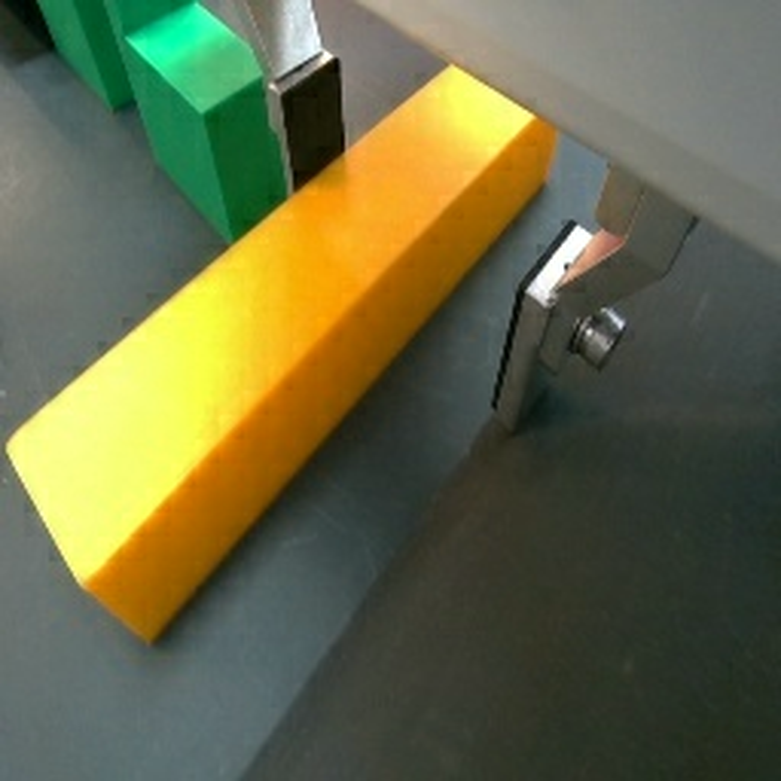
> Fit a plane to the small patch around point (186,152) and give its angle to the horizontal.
approx. 90°
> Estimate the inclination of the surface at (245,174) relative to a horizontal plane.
approx. 88°
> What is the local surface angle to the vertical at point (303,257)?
approx. 90°
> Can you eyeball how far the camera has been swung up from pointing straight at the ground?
approx. 34°
